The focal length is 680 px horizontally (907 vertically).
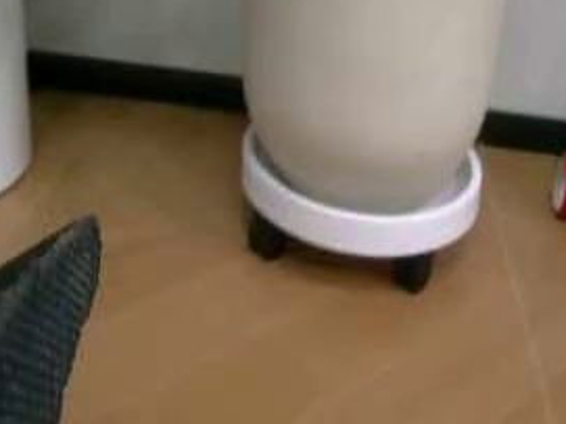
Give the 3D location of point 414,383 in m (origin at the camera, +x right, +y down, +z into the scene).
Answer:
(0.175, 0.170, 0.884)

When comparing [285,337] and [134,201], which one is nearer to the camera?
[285,337]

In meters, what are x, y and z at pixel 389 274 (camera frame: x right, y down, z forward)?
(0.171, 0.075, 1.067)

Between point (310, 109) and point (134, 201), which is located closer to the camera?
point (310, 109)

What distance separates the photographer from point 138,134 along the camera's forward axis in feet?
4.58

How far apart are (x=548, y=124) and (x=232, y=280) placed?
2.619 ft

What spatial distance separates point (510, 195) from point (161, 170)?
0.67 m

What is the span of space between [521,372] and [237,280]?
1.389 feet

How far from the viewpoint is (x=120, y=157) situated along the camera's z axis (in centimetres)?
131.6

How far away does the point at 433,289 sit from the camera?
104.7 cm

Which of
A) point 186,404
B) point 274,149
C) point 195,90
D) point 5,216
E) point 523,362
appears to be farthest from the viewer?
point 195,90

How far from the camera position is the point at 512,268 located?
3.607ft

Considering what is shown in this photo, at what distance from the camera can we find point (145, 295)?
3.259 feet

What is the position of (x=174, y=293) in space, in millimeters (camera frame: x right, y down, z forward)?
(-158, 90, 1003)

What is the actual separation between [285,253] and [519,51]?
2.151ft

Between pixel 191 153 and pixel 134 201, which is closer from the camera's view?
pixel 134 201

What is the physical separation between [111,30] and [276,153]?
2.182 feet

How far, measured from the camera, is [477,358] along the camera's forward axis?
3.033ft

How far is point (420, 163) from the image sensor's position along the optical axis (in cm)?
95.1

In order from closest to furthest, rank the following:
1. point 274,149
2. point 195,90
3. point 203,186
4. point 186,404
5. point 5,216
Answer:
point 186,404 < point 274,149 < point 5,216 < point 203,186 < point 195,90

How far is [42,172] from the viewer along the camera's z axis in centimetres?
125.0

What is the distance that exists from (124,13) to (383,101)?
791 mm

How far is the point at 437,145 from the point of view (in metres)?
0.95
